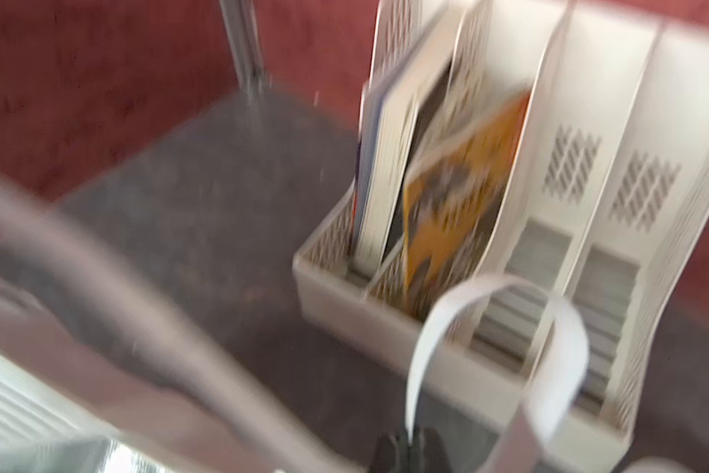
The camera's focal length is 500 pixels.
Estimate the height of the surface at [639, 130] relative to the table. 6.7 inches
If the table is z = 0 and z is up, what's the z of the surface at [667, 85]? 8.9 inches
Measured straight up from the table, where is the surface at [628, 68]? 9.0 inches
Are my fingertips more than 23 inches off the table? No
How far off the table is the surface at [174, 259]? 0.0 inches
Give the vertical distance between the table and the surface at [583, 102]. 7.1 inches
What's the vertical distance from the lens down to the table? 19.3 inches
